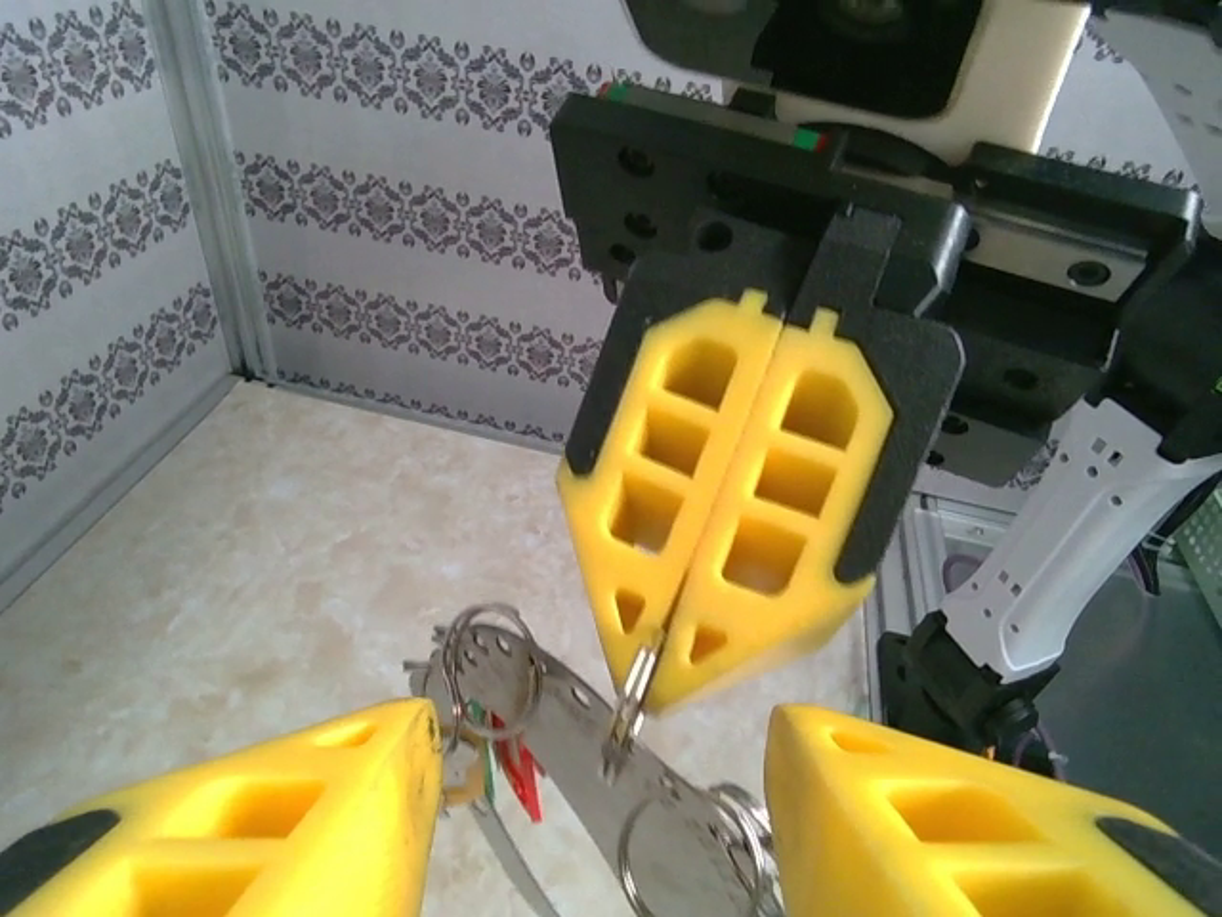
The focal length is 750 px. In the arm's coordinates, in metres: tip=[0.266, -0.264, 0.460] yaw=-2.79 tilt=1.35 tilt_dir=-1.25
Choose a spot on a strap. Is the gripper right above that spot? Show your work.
Strap: at (573, 711)
Spot straight below the gripper: below the picture
Error right in the picture: about -0.002 m
Error up in the picture: about 0.020 m
Picture right, in the arm's axes = (cos(yaw), sin(yaw)) = (cos(-2.79), sin(-2.79)) = (-0.939, -0.344)
Picture up, in the arm's axes = (-sin(yaw), cos(yaw)) = (0.344, -0.939)
Move = error right * picture right + error up * picture up = -0.002 * (-0.939, -0.344) + 0.020 * (0.344, -0.939) = (0.009, -0.018) m
Target = tip + move = (0.266, -0.264) + (0.009, -0.018) = (0.275, -0.282) m
Length of the move = sqrt(0.009^2 + (-0.018)^2) = 0.02012 m
Lined up (within 0.02 m)? 0.02012 >= 0.02, so no
